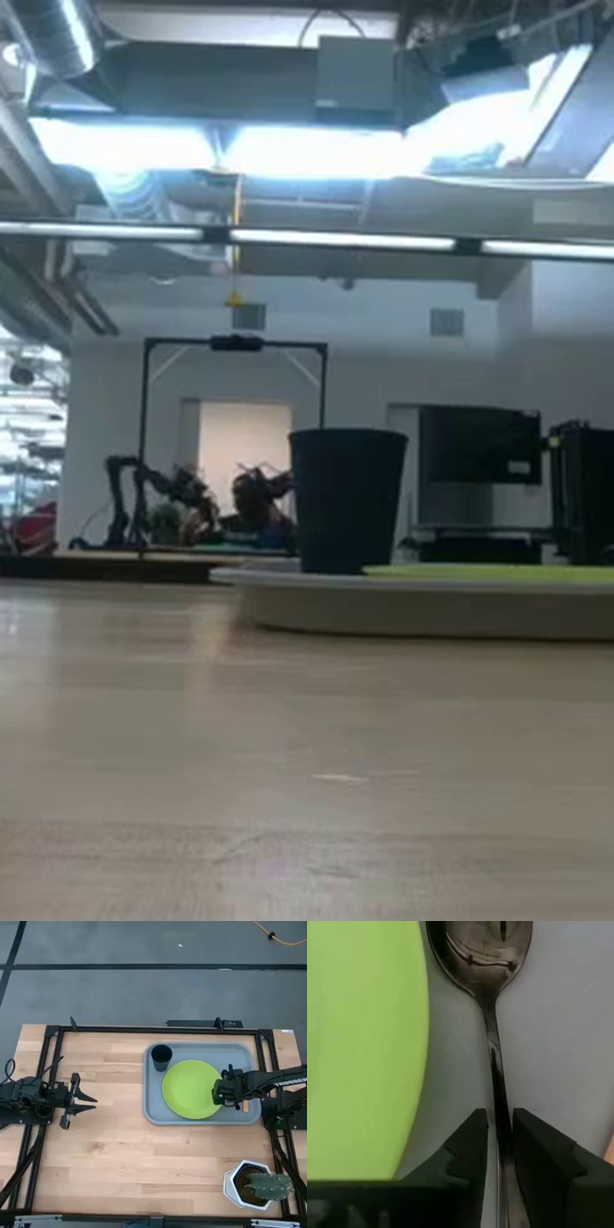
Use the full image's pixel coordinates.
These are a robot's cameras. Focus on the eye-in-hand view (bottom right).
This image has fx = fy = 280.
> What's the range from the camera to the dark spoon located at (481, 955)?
about 108 mm
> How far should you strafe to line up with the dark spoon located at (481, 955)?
9 mm left
